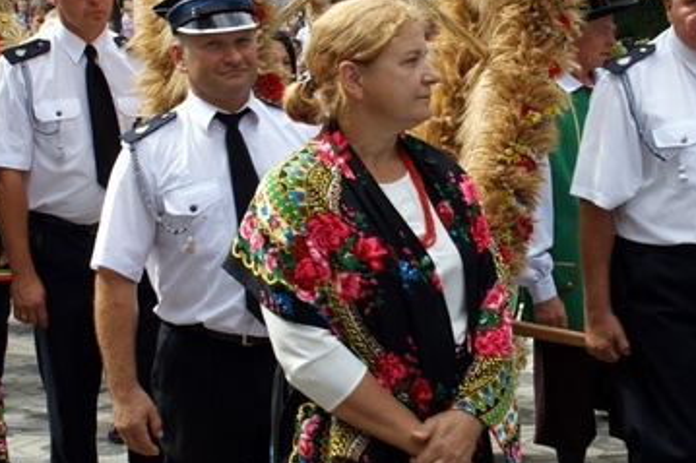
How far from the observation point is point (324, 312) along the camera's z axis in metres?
3.45

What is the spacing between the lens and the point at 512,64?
5.74 meters

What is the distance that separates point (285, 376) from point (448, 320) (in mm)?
372

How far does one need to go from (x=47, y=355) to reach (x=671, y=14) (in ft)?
7.69

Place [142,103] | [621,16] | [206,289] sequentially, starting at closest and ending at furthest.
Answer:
[206,289], [142,103], [621,16]

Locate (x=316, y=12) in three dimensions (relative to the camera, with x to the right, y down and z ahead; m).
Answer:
(-0.11, -0.76, 5.78)

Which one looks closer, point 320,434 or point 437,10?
point 320,434

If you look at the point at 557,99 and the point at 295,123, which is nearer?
the point at 295,123

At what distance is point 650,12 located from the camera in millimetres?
27518

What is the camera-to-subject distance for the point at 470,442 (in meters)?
3.47

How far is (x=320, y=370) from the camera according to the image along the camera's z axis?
3429 mm

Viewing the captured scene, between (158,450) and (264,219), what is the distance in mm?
1164

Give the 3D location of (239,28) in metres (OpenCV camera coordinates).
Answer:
(-0.29, -0.55, 4.50)

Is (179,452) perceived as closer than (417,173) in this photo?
No

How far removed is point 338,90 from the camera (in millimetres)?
3598

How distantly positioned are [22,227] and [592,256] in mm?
1886

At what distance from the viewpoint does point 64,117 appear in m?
5.62

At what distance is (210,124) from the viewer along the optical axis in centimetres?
455

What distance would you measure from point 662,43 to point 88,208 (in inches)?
78.0

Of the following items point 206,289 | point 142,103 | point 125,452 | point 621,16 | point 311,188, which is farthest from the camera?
point 621,16

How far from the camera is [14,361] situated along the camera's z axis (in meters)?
9.92

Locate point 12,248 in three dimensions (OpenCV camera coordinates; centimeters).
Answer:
(-111, 6, 552)

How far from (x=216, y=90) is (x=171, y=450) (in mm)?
984
